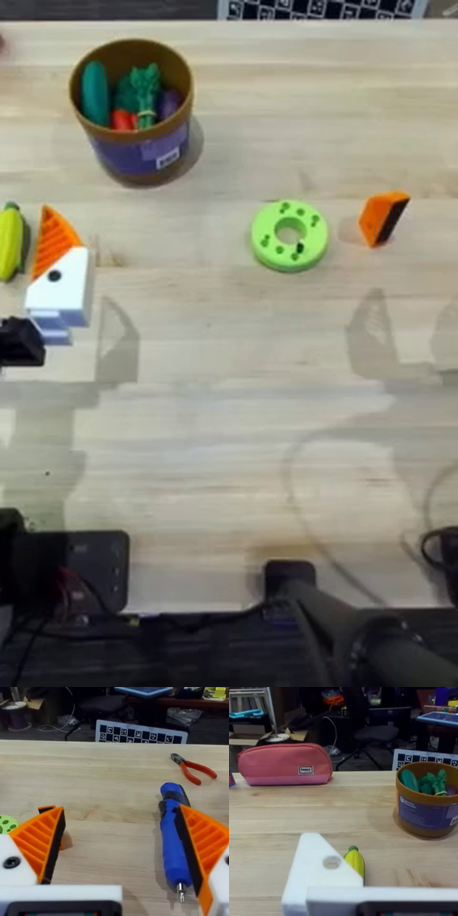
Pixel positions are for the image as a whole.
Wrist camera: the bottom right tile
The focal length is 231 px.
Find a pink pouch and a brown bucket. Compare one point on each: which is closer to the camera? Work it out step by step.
Pink pouch: at (284, 765), depth ≈ 60.1 cm
Brown bucket: at (432, 801), depth ≈ 37.5 cm
Compare the depths: 37.5 < 60.1
Answer: brown bucket
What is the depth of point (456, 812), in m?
0.393
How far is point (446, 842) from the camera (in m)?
0.421
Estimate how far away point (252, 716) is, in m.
3.102
